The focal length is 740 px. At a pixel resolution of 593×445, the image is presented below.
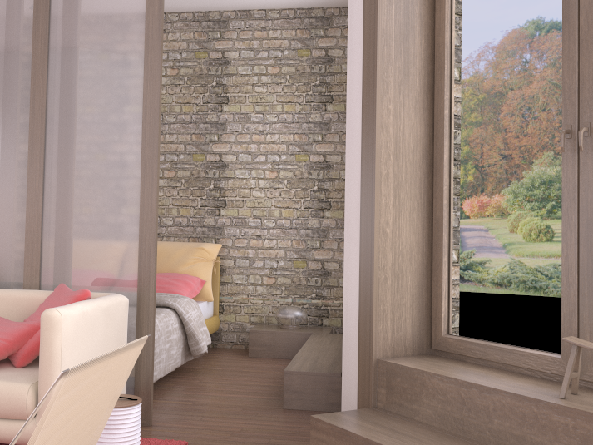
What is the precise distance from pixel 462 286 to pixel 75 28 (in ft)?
8.66

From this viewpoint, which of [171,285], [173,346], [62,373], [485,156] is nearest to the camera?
[62,373]

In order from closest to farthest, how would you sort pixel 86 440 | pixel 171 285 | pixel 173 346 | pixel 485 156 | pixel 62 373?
pixel 62 373 → pixel 86 440 → pixel 485 156 → pixel 173 346 → pixel 171 285

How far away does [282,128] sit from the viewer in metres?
6.96

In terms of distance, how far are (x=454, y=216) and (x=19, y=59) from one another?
271cm

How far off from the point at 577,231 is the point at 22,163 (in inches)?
121

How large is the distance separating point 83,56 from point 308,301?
11.3ft

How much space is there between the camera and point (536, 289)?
11.2 feet

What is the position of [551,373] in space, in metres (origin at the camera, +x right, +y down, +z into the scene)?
(1.12, 0.66, 3.32)

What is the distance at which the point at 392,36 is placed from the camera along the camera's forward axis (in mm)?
3836

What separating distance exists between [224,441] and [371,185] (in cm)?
155

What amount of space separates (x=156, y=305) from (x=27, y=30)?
2.25m

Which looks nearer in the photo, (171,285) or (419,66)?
(419,66)

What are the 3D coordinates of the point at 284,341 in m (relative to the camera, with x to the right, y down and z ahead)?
(-0.10, 1.04, 6.49)

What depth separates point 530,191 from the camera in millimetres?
3455

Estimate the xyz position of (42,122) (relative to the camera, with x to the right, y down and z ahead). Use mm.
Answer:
(-1501, -588, 4268)

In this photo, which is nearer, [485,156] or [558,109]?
[558,109]

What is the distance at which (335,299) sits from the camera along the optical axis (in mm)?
6881

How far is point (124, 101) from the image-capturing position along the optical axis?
4.22 meters

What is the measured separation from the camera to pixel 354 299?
3.94 meters

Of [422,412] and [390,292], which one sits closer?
[422,412]

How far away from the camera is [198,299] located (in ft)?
21.9

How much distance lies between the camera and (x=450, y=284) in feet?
12.7
